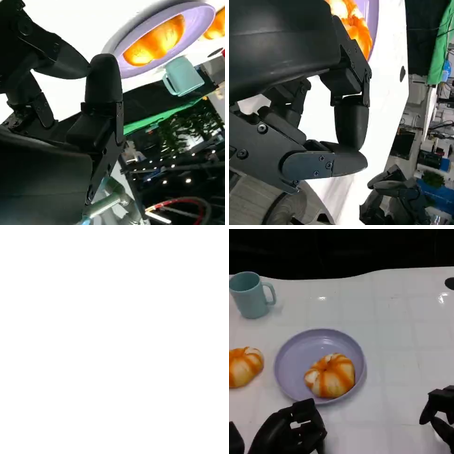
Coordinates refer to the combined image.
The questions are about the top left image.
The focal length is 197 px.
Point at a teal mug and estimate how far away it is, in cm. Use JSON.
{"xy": [181, 74], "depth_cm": 53.3}
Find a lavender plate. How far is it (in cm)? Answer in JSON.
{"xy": [203, 15], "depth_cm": 32.0}
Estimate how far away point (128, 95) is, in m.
0.96
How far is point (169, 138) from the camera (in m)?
4.17
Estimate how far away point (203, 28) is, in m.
0.35
